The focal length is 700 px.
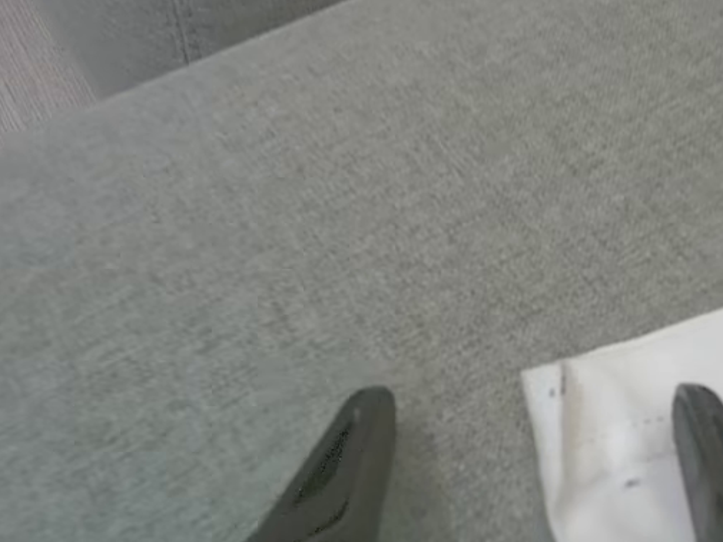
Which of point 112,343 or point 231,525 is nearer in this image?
point 231,525

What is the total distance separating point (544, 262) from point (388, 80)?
53 millimetres

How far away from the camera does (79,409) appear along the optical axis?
0.417ft

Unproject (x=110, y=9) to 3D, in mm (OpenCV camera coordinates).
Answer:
(-87, -93, 289)

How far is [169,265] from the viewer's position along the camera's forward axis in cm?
13.8

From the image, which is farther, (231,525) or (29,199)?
(29,199)

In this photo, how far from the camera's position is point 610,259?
0.394 ft

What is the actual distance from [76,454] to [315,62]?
0.291ft

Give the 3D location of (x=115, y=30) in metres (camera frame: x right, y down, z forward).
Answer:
(-0.088, -0.088, 0.296)

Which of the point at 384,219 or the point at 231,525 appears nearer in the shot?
the point at 231,525

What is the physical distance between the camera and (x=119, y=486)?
11.9 cm

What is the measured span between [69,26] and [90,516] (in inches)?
10.16

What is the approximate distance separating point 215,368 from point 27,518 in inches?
1.43

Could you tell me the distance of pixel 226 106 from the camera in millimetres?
155

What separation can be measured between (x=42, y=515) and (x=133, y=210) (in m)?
0.057

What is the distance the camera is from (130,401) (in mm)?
126

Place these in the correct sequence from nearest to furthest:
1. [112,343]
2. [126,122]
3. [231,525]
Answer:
1. [231,525]
2. [112,343]
3. [126,122]

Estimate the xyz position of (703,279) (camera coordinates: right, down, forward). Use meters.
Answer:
(0.060, 0.001, 0.114)

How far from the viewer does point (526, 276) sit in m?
0.122

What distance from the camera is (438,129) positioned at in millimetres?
141

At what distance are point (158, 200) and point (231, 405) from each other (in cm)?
4.5

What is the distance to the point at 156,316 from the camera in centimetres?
13.3

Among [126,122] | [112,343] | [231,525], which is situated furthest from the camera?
[126,122]
